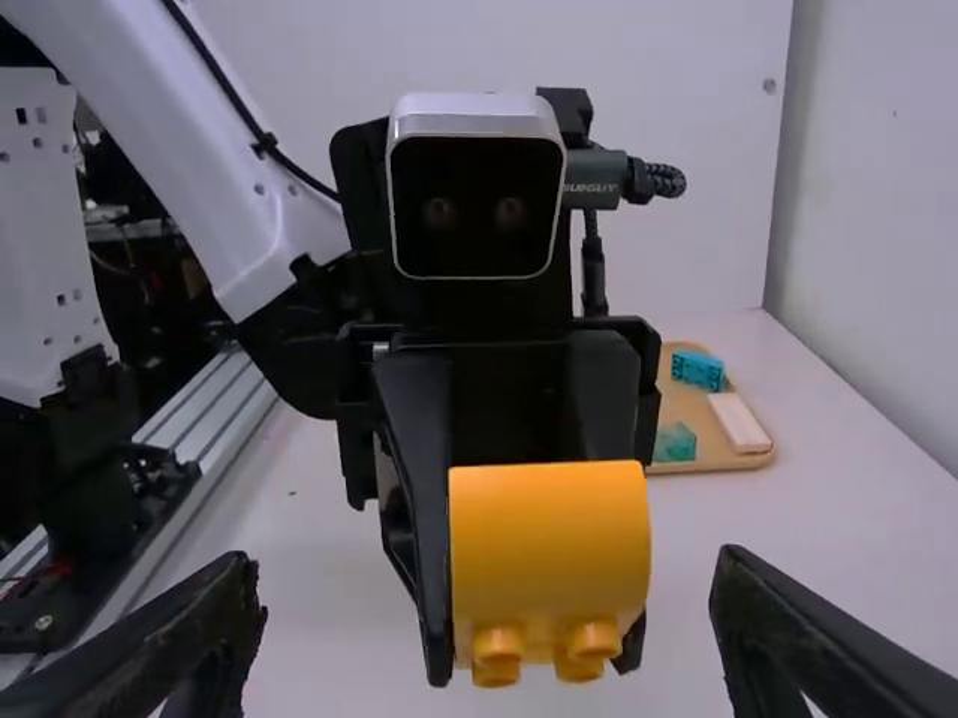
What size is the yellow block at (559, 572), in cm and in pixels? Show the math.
Real span ~ 3.0 cm
Opposite edges: (450, 577), (648, 569)
Span in the image = sqrt((648 - 450)**2 + (577 - 569)**2) = 198 px
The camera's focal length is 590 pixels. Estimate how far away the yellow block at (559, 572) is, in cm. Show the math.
Depth = focal length * real span / span in the image = 590 * 3.0 / 198 = 8.9 cm
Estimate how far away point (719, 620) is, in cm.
9.1
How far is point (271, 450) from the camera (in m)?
0.64
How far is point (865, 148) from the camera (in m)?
0.62
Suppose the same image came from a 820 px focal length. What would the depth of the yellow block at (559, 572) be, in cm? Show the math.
Depth = focal length * real span / span in the image = 820 * 3.0 / 198 = 12.4 cm
